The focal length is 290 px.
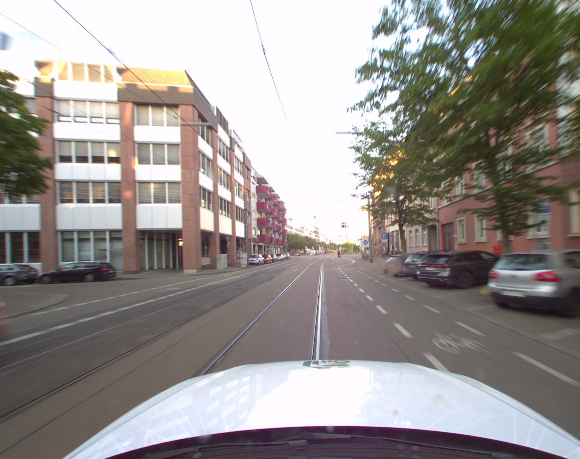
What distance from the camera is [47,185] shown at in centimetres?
1563

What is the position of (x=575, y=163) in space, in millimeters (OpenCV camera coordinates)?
(11725, -2685, 10747)

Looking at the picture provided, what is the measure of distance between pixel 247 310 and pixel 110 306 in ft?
16.8

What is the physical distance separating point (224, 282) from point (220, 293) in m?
5.05

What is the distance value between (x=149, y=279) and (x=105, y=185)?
10198 millimetres

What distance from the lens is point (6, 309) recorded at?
15.2 ft

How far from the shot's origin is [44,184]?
50.9 ft

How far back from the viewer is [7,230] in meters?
25.8

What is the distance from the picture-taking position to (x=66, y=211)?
26125 mm

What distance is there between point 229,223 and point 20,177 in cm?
2178

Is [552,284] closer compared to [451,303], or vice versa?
[552,284]

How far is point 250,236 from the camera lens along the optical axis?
45719mm

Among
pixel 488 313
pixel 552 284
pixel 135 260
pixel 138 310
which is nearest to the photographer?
pixel 552 284

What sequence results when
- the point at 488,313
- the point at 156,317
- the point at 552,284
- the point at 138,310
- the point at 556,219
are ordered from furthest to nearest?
the point at 556,219 → the point at 138,310 → the point at 156,317 → the point at 488,313 → the point at 552,284

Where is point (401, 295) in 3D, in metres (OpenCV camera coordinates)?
(3.90, 2.27, 9.55)

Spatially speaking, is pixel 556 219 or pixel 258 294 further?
pixel 556 219

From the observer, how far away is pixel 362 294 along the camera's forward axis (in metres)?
9.94

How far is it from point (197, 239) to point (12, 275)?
21.9 m

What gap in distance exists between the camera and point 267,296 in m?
10.1

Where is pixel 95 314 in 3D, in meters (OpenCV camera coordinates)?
(-5.40, 2.37, 8.61)

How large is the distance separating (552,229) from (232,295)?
563 inches

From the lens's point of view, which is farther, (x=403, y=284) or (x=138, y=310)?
(x=403, y=284)

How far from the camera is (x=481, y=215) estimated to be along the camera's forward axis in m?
8.63
